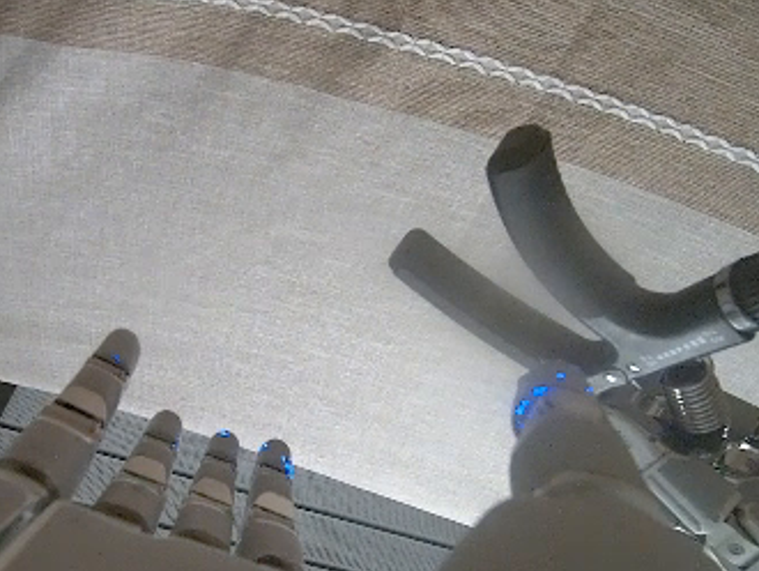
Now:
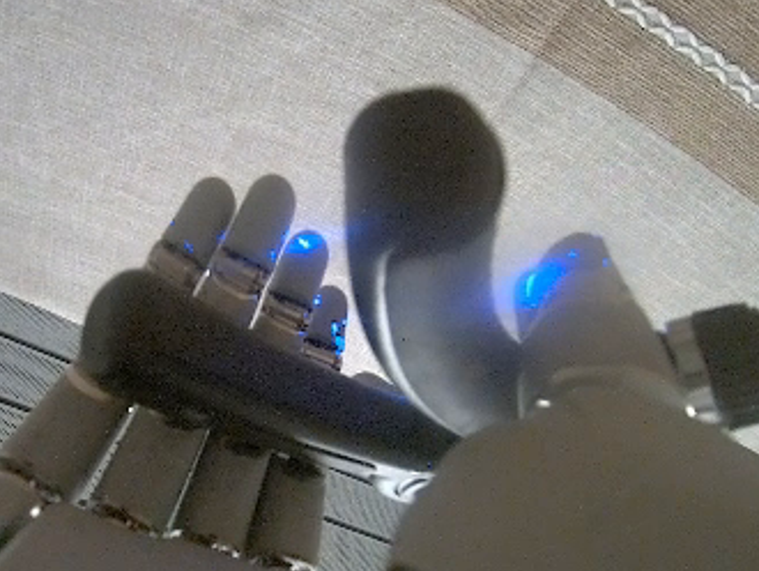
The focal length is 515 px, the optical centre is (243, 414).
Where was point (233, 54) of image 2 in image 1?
[266, 183]
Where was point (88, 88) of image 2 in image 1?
[151, 227]
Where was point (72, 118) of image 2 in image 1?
[138, 251]
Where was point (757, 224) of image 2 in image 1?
[745, 243]
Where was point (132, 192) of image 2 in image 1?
[189, 300]
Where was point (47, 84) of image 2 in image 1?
[118, 228]
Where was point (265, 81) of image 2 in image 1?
[294, 199]
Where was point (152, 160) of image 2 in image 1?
[205, 272]
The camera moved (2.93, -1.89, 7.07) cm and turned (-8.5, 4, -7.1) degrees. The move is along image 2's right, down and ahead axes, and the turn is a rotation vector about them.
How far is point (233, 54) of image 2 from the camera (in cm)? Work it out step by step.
Same point in image 1: (266, 183)
Lens distortion: small, but non-square pixels can throw off triangulation
Depth by eye ≈ 45.5 cm
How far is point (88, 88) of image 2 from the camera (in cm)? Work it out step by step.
Same point in image 1: (151, 227)
Lens distortion: small, but non-square pixels can throw off triangulation
Depth by eye ≈ 49.2 cm
